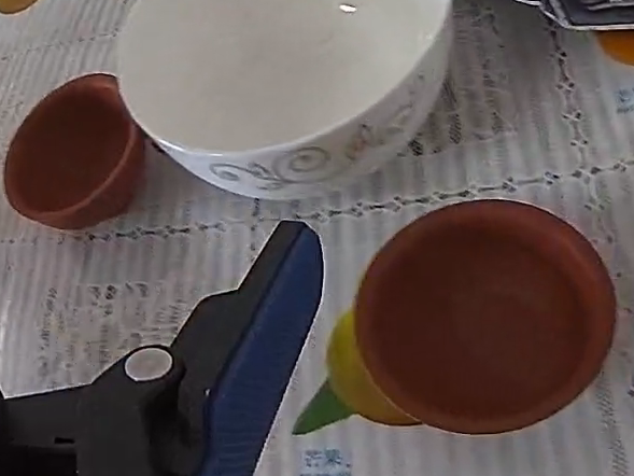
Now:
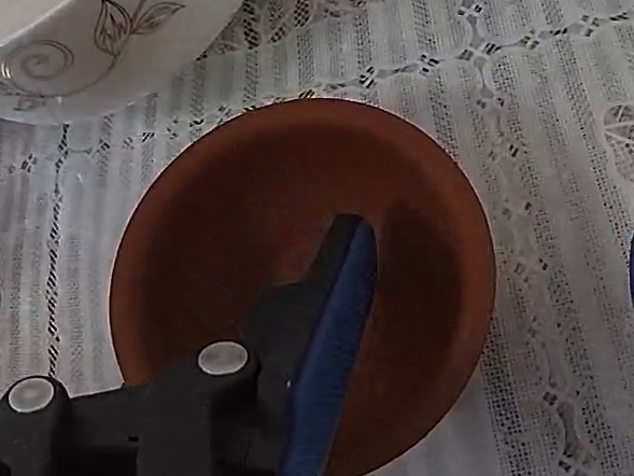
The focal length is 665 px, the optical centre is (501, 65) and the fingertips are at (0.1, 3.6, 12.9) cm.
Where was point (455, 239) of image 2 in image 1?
[589, 295]
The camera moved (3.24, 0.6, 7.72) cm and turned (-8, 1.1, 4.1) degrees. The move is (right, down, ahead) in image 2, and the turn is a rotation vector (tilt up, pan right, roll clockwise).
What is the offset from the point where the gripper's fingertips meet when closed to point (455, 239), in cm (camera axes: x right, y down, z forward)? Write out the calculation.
Match in image 1: (589, 295)
Lens distortion: small
With the camera's turn undone = (589, 295) rotated by (8, -1.1, -4.1) degrees = (585, 189)
Shift in x = 585 - 455 = 130 px
Pixels from centre = 585 - 501 = 84 px
Depth = (focal length * move right - pixels from centre * move ahead) / shift = (665 * 3.24 - 84 * 7.72) / 130 = (2154.6 - 648.48) / 130 = 1506.12 / 130 = 11.6 cm
Right of the camera = (x - centre x) * depth / focal length = (455 - 501) * 11.6 / 665 = -0.8 cm
Down from the camera = (y - centre y) * depth / focal length = (239 - 65) * 11.6 / 665 = 3.0 cm
Offset = (right, down, depth) - fingertips = (-0.8, 3.0, 11.6) - (0.1, 3.6, 12.9) = (-0.9, -0.6, -1.3) cm
Between the fingers? yes
